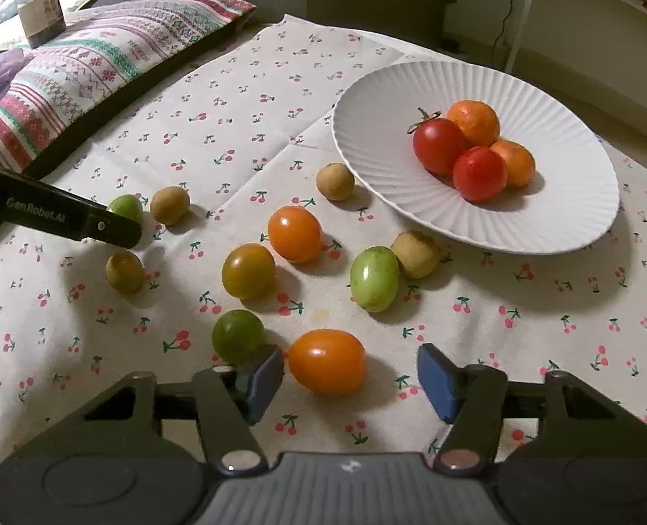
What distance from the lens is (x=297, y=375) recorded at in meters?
0.163

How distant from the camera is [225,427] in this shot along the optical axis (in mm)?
67

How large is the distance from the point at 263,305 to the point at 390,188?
95 millimetres

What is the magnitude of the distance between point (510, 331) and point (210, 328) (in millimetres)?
166

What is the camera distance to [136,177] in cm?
26.7

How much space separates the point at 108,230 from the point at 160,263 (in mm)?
49

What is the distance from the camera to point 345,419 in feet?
0.541

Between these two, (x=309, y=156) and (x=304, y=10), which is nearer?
(x=309, y=156)

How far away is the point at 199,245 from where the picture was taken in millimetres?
227

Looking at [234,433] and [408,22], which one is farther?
[408,22]

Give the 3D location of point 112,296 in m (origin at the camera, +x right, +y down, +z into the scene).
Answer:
(-0.133, 0.021, 0.206)

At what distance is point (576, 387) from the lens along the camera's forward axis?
0.071 meters

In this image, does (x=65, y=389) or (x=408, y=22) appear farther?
(x=408, y=22)

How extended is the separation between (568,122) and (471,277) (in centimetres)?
16.8

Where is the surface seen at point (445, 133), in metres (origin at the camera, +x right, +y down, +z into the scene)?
(0.077, -0.083, 0.219)

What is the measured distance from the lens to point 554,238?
0.579 feet

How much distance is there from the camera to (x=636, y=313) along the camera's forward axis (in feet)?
0.607

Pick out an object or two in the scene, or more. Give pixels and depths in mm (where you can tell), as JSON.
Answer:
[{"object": "white plate", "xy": [539, 96], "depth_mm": 253}, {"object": "small box", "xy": [41, 10]}, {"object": "green tomato", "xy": [238, 336], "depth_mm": 171}, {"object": "orange oval tomato", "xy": [326, 361], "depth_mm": 158}]
